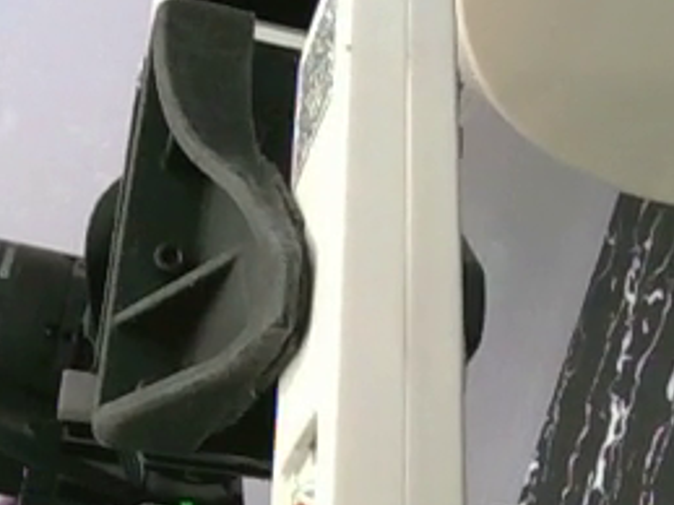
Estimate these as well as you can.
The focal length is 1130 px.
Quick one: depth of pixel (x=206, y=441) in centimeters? around 22.6 centimetres
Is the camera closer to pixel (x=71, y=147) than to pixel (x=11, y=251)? no
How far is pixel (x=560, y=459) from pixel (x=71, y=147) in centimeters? around 38.1 centimetres
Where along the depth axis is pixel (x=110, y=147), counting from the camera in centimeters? around 74.8 centimetres
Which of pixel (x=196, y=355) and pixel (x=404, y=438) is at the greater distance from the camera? pixel (x=196, y=355)
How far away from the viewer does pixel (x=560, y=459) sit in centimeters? around 74.9 centimetres
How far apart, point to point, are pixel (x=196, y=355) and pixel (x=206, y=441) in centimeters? around 1.9 centimetres
